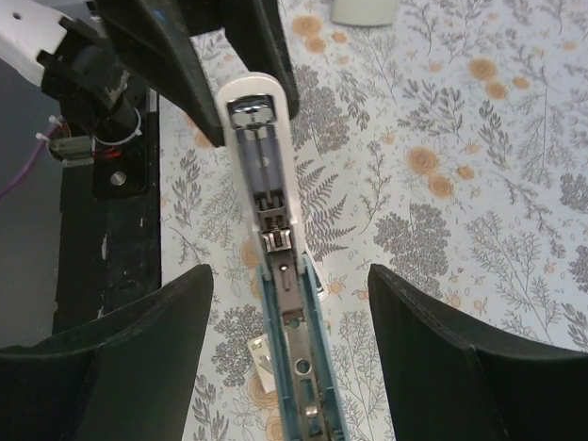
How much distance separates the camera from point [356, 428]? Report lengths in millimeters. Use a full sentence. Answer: Point [356, 428] is at a depth of 363 millimeters.
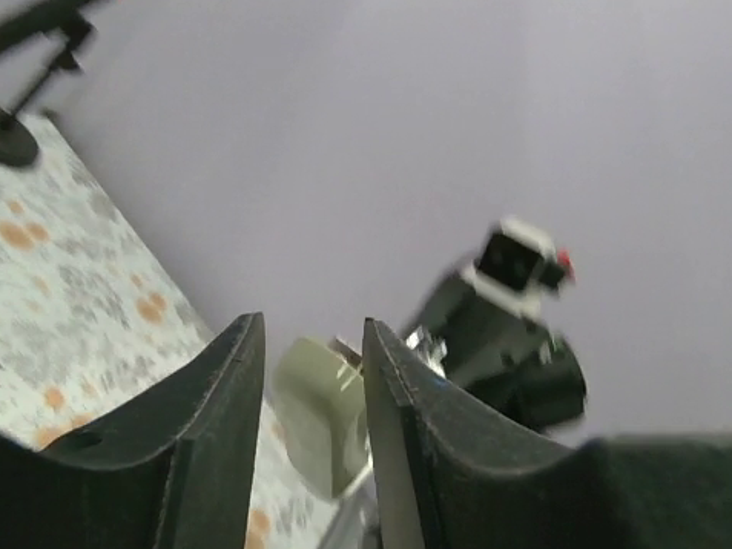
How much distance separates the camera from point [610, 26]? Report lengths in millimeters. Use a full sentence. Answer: Point [610, 26] is at a depth of 759 millimeters.
